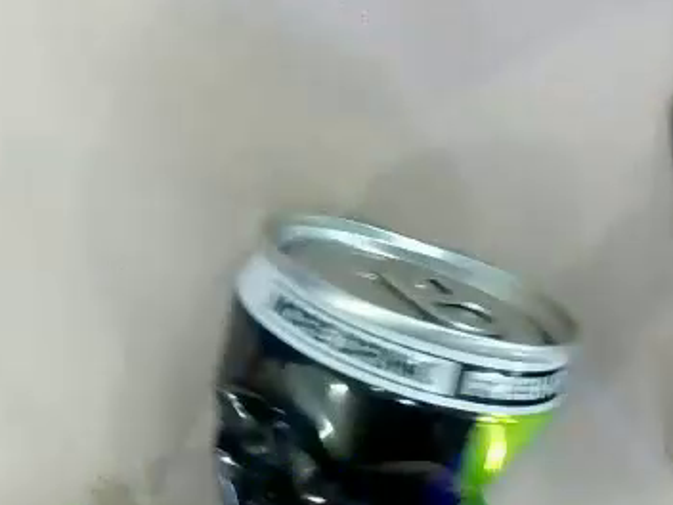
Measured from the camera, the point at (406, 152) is 13.2 cm away.
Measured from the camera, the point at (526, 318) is 10.6 cm away.
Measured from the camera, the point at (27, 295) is 13.6 cm away.
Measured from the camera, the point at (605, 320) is 14.2 cm away.
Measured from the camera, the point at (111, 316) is 13.8 cm away.
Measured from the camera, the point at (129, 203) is 13.3 cm away.
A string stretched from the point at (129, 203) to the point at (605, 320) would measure 10.2 cm.
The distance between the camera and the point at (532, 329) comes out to 10.2 cm.
